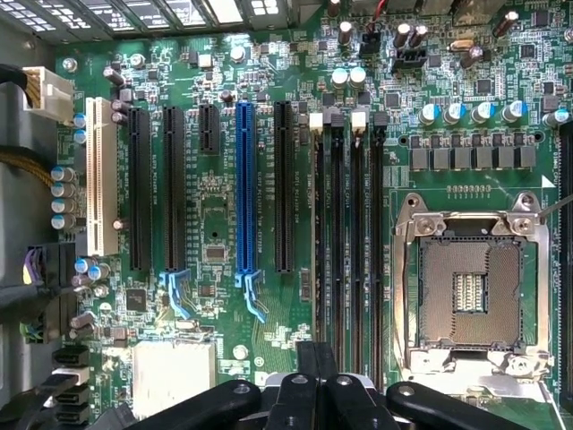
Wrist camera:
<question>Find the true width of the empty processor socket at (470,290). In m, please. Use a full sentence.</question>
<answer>A gripper closing on the empty processor socket at (470,290) needs an opening of about 0.049 meters.</answer>
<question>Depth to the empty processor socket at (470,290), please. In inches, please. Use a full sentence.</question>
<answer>Seen from the camera, the empty processor socket at (470,290) lies at a depth of 7.1 inches.</answer>
